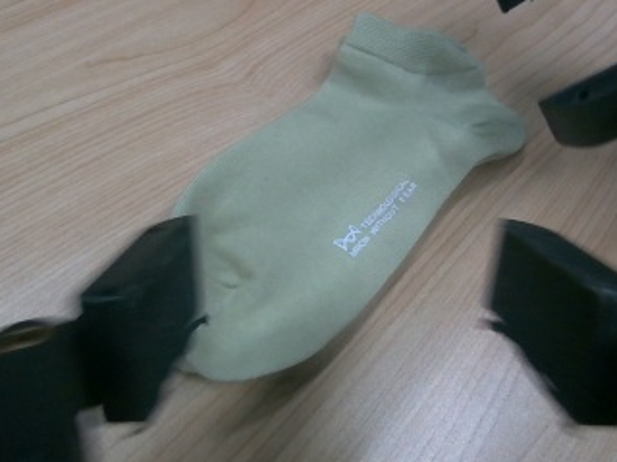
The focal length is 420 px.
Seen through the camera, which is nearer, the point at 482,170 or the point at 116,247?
the point at 116,247

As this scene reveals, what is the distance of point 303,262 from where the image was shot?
0.161 m

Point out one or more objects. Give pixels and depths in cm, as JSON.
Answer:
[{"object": "sock", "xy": [332, 222], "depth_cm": 17.1}]

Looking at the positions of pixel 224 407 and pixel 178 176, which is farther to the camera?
pixel 178 176

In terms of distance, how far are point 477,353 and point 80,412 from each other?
13.6 cm

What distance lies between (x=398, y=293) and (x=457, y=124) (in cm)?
8.8

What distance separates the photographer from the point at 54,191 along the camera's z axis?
15.8 cm

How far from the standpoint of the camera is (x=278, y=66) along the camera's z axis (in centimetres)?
20.7

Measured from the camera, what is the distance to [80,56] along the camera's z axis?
19.1cm

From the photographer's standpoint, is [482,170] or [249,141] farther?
[482,170]

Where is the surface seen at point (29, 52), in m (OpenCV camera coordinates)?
(-0.126, -0.081, 0.188)

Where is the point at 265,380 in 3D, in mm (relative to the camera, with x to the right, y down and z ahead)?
(-14, 50, 139)

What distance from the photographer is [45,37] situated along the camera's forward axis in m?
0.193

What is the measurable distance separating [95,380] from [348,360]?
0.313ft

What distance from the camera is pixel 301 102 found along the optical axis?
194mm

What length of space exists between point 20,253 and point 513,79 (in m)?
0.249

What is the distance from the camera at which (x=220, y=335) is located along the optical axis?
142mm

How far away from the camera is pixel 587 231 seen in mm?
190
